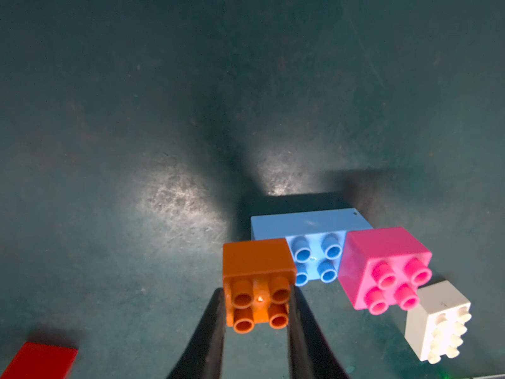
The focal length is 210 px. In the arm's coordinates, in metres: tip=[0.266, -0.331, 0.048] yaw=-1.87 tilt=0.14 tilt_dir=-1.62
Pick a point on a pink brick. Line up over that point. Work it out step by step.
Pink brick: at (384, 270)
Going straight down, the gripper lands at: (255, 305)
Error right in the image ~ 0.056 m
Error up in the image ~ 0.016 m
Image right, in the arm's axes = (cos(yaw), sin(yaw)) = (cos(-1.87), sin(-1.87)) = (-0.295, -0.956)
Image up, in the arm's axes = (-sin(yaw), cos(yaw)) = (0.956, -0.295)
Move = error right * image right + error up * image up = 0.056 * (-0.295, -0.956) + 0.016 * (0.956, -0.295) = (-0.001, -0.058) m
Target = tip + move = (0.266, -0.331) + (-0.001, -0.058) = (0.265, -0.389) m
Distance to move = sqrt((-0.001)**2 + (-0.058)**2) = 0.058 m
Lined up before the move (within 0.02 m)? 0.058 >= 0.02, so no
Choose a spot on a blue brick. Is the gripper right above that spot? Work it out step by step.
Blue brick: at (313, 232)
Going straight down, the gripper lands at: (255, 305)
Error right in the image ~ 0.032 m
Error up in the image ~ 0.020 m
Image right, in the arm's axes = (cos(yaw), sin(yaw)) = (cos(-1.87), sin(-1.87)) = (-0.295, -0.956)
Image up, in the arm's axes = (-sin(yaw), cos(yaw)) = (0.956, -0.295)
Move = error right * image right + error up * image up = 0.032 * (-0.295, -0.956) + 0.020 * (0.956, -0.295) = (0.010, -0.036) m
Target = tip + move = (0.266, -0.331) + (0.010, -0.036) = (0.276, -0.367) m
Distance to move = sqrt(0.010**2 + (-0.036)**2) = 0.037 m
Lined up (within 0.02 m)? 0.037 >= 0.02, so no
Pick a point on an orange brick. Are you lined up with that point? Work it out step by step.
Orange brick: at (258, 269)
Going straight down, the gripper lands at: (255, 305)
Error right in the image ~ 0.001 m
Error up in the image ~ 0.023 m
Image right, in the arm's axes = (cos(yaw), sin(yaw)) = (cos(-1.87), sin(-1.87)) = (-0.295, -0.956)
Image up, in the arm's axes = (-sin(yaw), cos(yaw)) = (0.956, -0.295)
Move = error right * image right + error up * image up = 0.001 * (-0.295, -0.956) + 0.023 * (0.956, -0.295) = (0.022, -0.008) m
Target = tip + move = (0.266, -0.331) + (0.022, -0.008) = (0.288, -0.339) m
Distance to move = sqrt(0.022**2 + (-0.008)**2) = 0.023 m
Lined up (within 0.02 m)? 0.023 >= 0.02, so no
